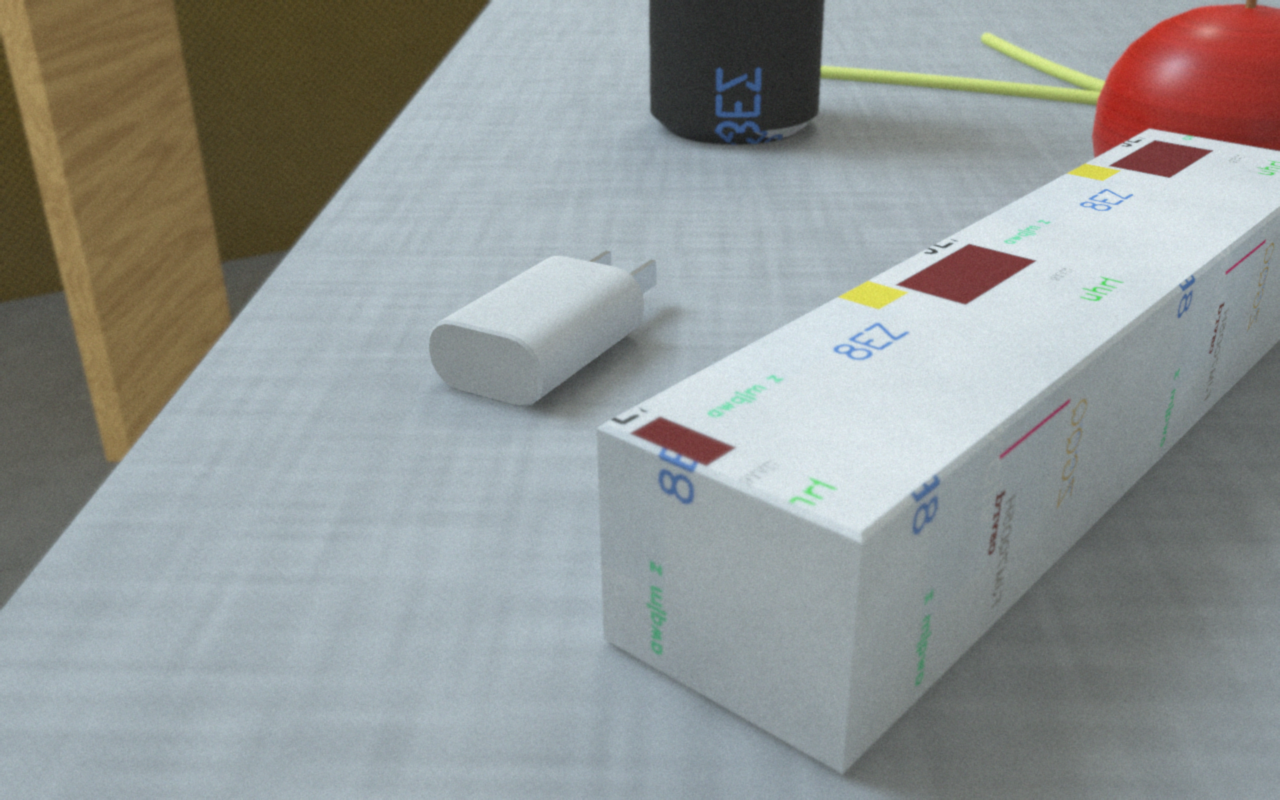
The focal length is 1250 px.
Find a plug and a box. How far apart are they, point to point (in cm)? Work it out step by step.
Plug: pixel (539, 327), depth ≈ 25.6 cm
Box: pixel (932, 439), depth ≈ 16.7 cm
Difference across the image ≈ 6.3 cm
Depth difference = 25.6 - 16.7 = 8.9 cm
Total distance = √(difference across the image² + depth difference²) = √(6.3² + 8.9²) = 10.9 cm
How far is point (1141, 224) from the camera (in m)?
0.240
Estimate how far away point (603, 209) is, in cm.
36.8
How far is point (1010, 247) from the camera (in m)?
0.230
